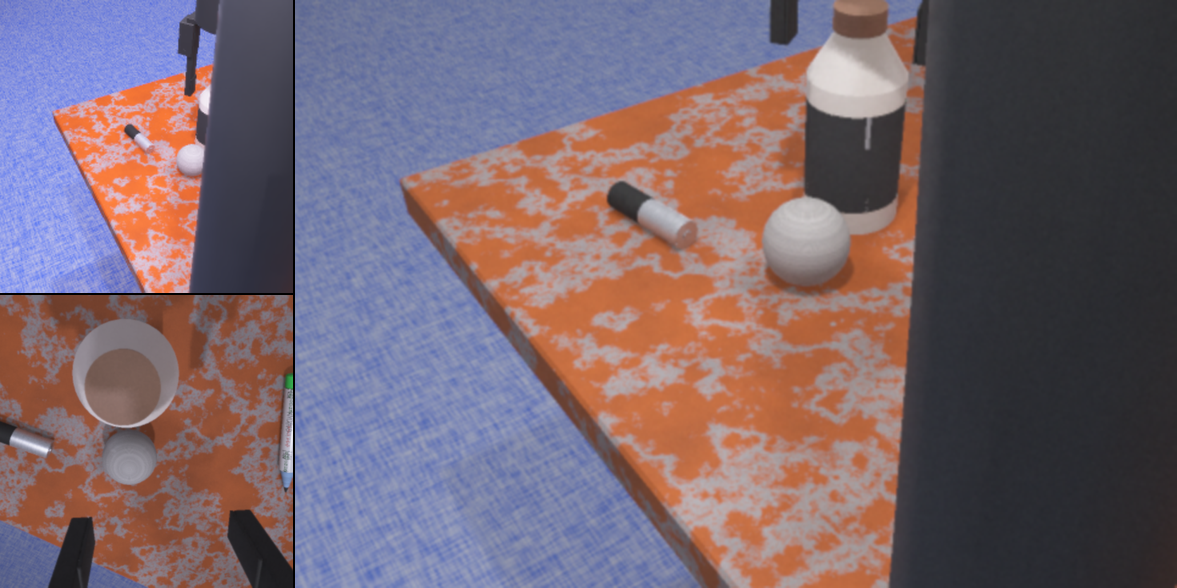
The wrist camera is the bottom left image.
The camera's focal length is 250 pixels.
In order to align with the ball, should the arm translate left or right? -> Left for the ball.
Is the gripper's aim off the battery by no more than 5 cm? Yes or no? -> no
sideways offset the marker vs gripper -> About 13.1 cm right.
